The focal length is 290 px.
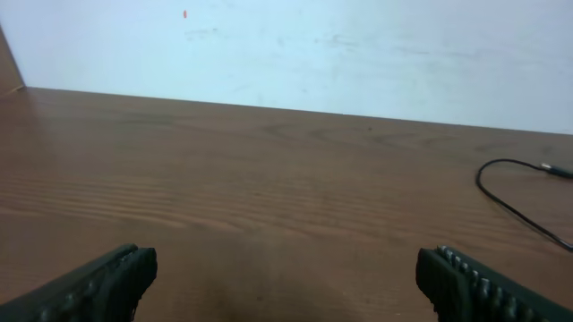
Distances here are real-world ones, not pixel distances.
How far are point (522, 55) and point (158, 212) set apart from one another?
27.52 inches

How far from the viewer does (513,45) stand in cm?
55.0

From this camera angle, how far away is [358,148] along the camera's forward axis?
0.499 m

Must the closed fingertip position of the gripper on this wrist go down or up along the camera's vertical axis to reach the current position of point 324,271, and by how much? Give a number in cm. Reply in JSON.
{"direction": "down", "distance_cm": 7.4}

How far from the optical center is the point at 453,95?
60.2 centimetres

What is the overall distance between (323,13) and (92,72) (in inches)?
18.09

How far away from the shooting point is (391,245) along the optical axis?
1.043ft

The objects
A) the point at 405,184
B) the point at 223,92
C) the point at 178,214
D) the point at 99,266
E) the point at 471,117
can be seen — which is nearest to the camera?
the point at 99,266

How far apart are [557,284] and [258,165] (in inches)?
14.33

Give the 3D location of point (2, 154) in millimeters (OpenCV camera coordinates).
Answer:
(-410, -11, 411)

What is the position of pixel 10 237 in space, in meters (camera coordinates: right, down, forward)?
(-0.283, 0.077, 0.292)

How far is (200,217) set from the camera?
0.333 meters

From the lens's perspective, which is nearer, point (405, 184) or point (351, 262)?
point (351, 262)

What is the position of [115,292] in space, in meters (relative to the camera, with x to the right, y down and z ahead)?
(-0.046, 0.035, 0.077)

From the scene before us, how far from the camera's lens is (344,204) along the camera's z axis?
14.57 inches

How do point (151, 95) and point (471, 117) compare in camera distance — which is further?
point (471, 117)

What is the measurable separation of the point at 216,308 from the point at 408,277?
7.25 inches

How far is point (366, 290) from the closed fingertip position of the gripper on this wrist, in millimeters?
209

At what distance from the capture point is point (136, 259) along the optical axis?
0.086 meters

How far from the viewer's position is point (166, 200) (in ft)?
1.162

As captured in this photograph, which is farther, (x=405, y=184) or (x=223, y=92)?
(x=223, y=92)

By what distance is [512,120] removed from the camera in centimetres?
63.5

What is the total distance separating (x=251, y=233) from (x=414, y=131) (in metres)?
0.407

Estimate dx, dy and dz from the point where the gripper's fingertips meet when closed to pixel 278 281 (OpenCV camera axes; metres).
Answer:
(-0.009, 0.079, 0.177)

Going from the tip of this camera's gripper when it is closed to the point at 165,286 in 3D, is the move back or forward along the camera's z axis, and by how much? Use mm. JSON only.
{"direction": "forward", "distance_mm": 164}

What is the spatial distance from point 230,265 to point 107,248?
0.126m

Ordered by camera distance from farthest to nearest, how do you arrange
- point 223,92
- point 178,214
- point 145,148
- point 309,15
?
point 223,92 → point 309,15 → point 145,148 → point 178,214
